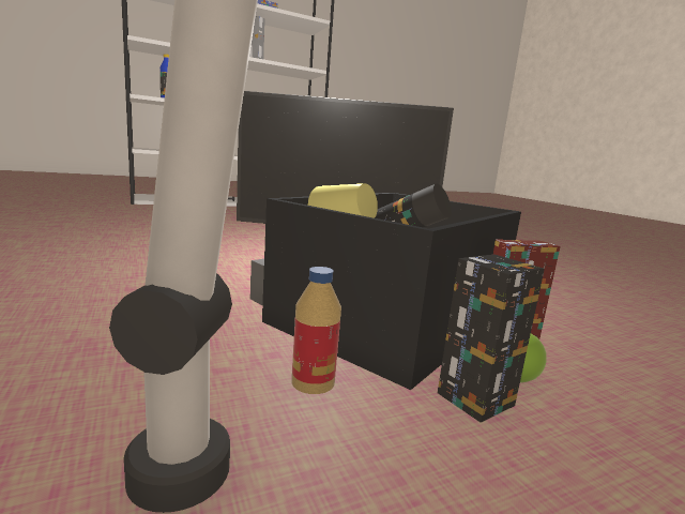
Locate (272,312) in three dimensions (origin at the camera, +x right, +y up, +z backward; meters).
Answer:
(-0.121, -0.095, -0.706)

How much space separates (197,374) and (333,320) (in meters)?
0.202

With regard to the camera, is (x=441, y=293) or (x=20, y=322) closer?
(x=441, y=293)

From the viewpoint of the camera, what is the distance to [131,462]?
34.7 centimetres

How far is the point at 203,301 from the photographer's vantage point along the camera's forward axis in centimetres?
32.6

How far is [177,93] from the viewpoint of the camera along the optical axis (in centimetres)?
27.4

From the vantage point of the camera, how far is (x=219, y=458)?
14.25 inches

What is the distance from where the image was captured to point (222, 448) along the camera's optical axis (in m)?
0.372

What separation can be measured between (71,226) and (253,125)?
74.0 cm

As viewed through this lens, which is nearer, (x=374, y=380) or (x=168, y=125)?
(x=168, y=125)

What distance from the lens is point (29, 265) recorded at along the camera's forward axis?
918 millimetres

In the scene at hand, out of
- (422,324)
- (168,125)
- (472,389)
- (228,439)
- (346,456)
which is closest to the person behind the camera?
(168,125)

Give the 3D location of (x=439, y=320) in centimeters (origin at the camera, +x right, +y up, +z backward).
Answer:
(13.8, -9.1, -58.2)

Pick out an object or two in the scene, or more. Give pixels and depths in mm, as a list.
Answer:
- monitor (335, 147): 1039 mm
- box (488, 333): 477 mm
- bottle (316, 334): 505 mm

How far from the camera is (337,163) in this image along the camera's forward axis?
1049 millimetres

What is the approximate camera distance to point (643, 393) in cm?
59.8

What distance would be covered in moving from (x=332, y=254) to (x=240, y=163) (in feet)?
1.899

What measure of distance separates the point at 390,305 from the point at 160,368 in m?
0.317
